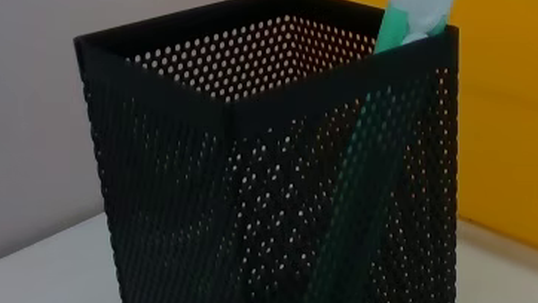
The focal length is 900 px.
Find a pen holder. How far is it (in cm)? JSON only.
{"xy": [277, 162], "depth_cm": 20.1}
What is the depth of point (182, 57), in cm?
25.5
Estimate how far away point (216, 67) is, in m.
0.264
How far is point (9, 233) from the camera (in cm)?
35.8
